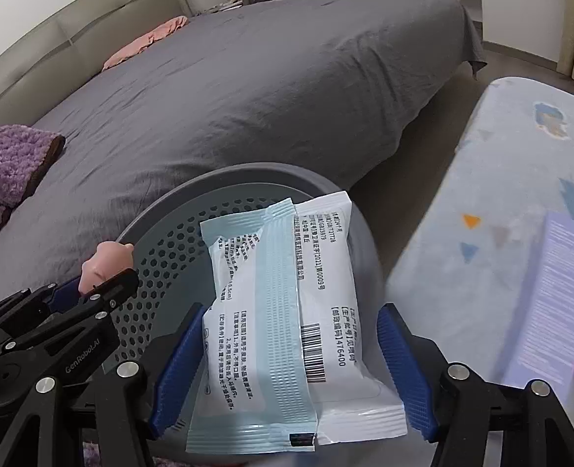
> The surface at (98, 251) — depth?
0.188 m
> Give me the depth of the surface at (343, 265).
0.117 m
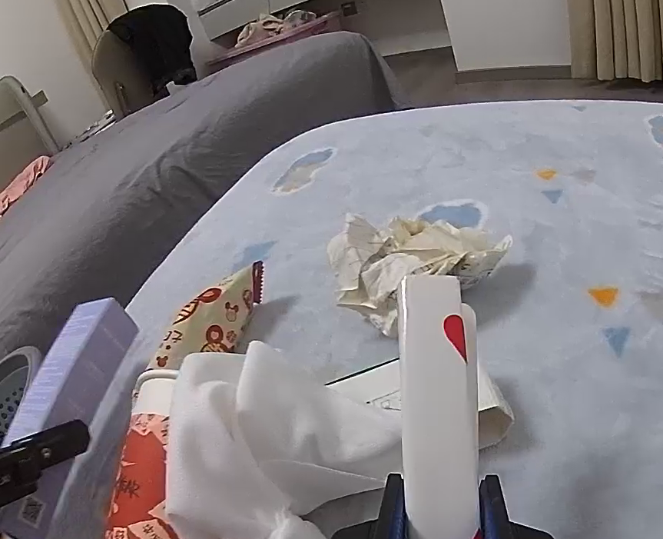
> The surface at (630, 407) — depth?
0.155 m
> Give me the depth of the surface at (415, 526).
0.095 m
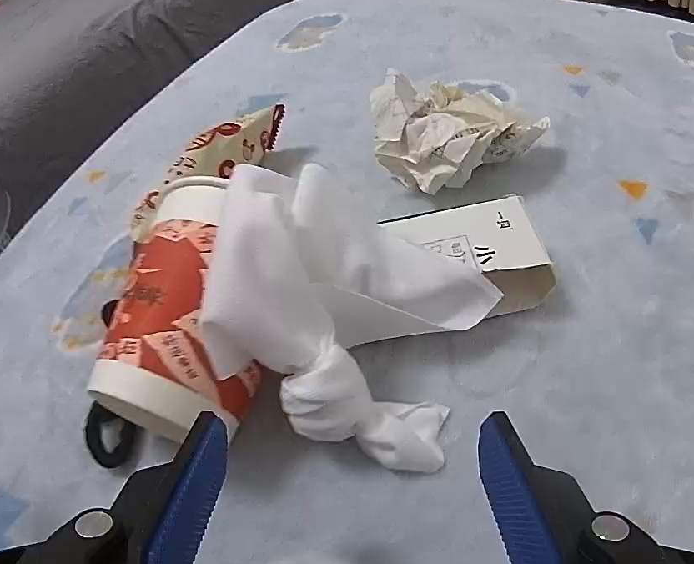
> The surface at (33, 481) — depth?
0.180 m
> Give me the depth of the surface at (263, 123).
0.273 m
